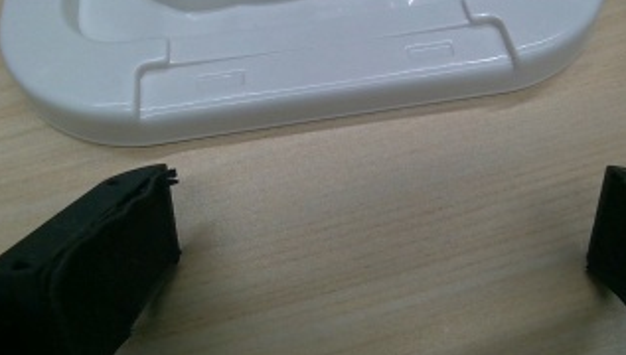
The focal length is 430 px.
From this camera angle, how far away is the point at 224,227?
0.106 metres

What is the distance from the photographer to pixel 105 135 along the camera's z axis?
0.113 metres

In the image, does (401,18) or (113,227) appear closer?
(113,227)

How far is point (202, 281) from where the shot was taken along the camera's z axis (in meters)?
0.101

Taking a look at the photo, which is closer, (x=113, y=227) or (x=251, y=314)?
(x=113, y=227)

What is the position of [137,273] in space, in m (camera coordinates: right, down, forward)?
(-0.030, 0.016, 0.076)

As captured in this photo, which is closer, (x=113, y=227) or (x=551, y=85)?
(x=113, y=227)

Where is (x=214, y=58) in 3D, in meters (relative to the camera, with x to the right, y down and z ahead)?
(-0.026, -0.031, 0.113)

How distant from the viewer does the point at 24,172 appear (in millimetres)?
116

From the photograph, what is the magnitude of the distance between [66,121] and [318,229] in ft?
0.230

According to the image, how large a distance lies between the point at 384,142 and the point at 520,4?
0.053 meters

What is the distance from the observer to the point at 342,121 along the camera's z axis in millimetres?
115

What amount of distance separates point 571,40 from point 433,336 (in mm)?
84

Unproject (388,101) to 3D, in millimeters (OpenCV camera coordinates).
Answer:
(20, -20, 111)

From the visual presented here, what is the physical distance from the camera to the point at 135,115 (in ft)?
0.353

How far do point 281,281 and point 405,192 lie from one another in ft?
0.120

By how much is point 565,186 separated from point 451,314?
0.145ft

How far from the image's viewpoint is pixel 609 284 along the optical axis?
0.080 m

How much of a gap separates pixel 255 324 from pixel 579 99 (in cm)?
10.3

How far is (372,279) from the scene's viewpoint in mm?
98

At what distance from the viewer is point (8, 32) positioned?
0.388ft
